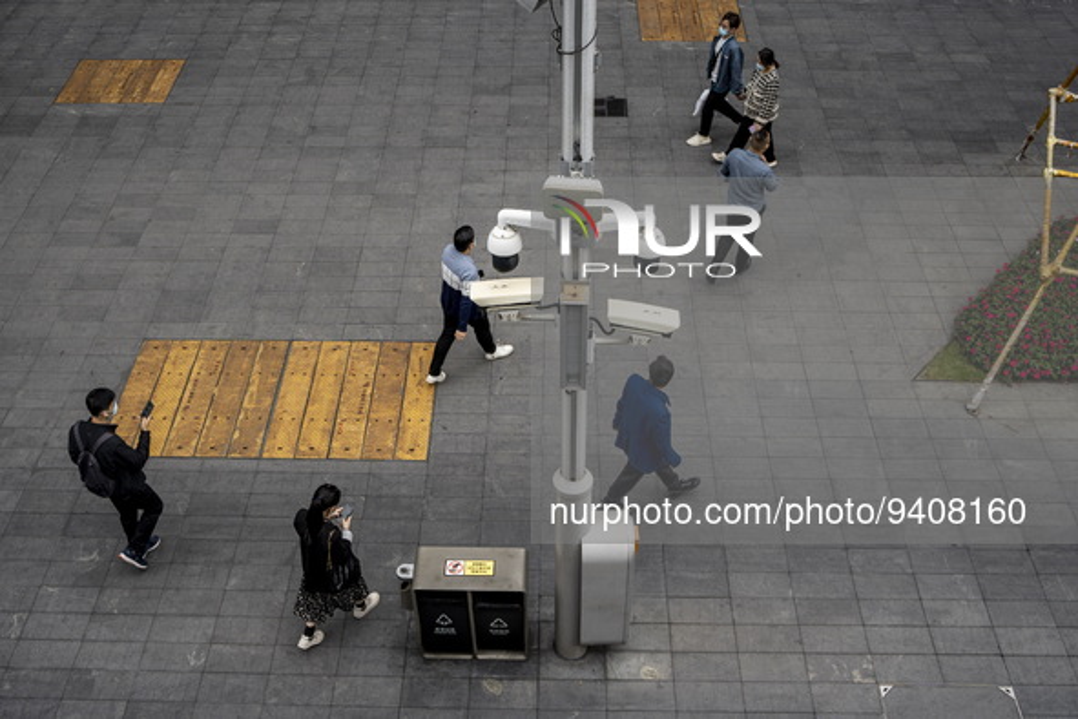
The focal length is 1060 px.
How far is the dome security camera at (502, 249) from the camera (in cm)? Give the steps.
Endpoints: (504, 225), (504, 273)
Real size: about 25.9 cm
Apparent size = 273 - 225 = 48 px
Distance = focal length * real size / apparent size = 1060 * 25.9 / 48 = 572.0 cm
